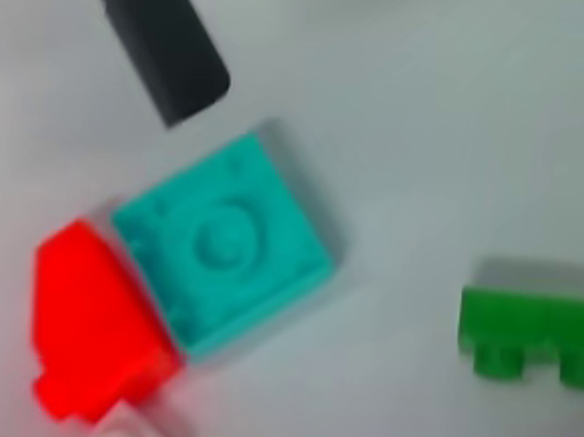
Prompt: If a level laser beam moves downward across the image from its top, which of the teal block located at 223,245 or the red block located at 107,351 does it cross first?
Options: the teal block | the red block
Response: the teal block

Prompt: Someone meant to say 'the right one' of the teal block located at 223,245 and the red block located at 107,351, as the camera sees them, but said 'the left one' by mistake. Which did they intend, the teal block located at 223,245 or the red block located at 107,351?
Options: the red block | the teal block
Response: the teal block

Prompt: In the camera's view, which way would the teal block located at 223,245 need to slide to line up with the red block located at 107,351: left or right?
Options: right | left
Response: left

